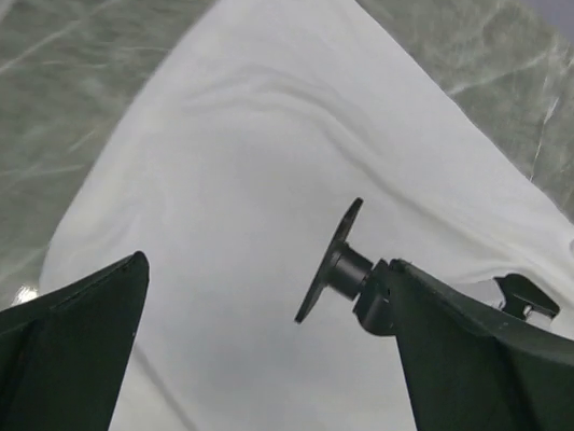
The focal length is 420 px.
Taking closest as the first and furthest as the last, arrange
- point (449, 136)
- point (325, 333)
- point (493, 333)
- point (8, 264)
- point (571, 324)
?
point (493, 333)
point (8, 264)
point (325, 333)
point (449, 136)
point (571, 324)

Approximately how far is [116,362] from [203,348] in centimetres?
22.3

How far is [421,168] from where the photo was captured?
0.387m

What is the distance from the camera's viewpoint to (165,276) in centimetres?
33.1

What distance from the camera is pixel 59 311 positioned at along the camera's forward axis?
9.3 cm

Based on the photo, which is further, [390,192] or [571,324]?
[571,324]

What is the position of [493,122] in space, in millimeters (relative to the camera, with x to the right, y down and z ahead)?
(199, -90, 406)

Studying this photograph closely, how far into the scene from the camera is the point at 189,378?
1.092ft

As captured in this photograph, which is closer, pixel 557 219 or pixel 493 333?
pixel 493 333

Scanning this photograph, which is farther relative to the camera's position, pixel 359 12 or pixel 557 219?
pixel 557 219

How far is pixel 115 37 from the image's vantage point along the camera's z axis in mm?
329

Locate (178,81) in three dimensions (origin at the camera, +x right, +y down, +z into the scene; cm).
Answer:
(-8.8, -10.8, 33.8)

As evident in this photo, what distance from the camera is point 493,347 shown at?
0.075 m

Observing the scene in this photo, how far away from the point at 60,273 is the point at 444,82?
0.369 metres

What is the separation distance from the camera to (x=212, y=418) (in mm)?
336

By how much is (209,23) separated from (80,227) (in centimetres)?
19.4

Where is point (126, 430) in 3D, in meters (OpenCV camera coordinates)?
(-0.123, 0.164, 0.317)

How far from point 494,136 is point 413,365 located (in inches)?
13.77

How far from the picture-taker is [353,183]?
370 mm

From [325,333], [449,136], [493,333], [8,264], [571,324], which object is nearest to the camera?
[493,333]

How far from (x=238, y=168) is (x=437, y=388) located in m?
0.269

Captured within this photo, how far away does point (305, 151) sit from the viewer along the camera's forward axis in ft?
1.184

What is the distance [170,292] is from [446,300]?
0.267m
